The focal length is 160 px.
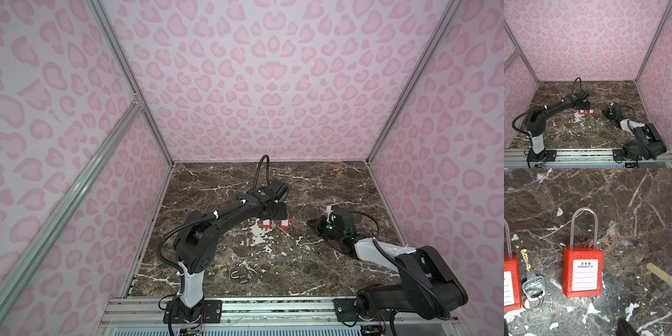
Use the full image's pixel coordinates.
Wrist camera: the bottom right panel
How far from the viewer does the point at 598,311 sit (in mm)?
211

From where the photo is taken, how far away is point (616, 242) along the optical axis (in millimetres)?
203

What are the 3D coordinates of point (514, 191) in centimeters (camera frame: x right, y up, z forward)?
(-7.3, 5.6, 14.6)

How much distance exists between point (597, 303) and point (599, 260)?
0.060 meters

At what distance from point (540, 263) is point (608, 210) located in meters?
0.096

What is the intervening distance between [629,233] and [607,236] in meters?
0.030

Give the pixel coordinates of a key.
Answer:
(669,278)

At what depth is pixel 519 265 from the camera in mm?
162

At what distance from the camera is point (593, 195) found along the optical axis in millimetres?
180

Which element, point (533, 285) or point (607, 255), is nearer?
point (533, 285)

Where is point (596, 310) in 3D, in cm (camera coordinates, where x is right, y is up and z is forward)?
(0.8, -6.5, 21.0)

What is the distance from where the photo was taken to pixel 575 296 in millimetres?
171

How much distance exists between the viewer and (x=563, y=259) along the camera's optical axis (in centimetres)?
18.0

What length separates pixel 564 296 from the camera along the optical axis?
0.620 feet

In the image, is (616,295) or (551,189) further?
(616,295)

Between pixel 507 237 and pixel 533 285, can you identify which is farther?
pixel 533 285

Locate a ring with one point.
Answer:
[527,303]

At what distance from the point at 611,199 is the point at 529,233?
0.329 feet

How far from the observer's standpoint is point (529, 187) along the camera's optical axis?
151 mm
